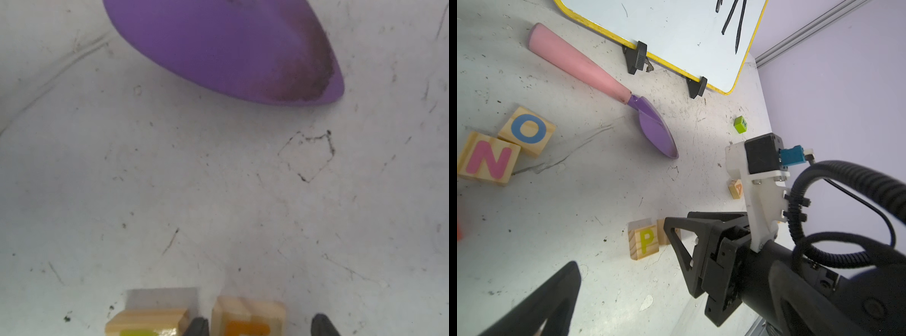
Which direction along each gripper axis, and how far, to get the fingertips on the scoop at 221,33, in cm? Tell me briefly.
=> Estimate: 1.5 cm left, 9.3 cm up and 4.8 cm forward.
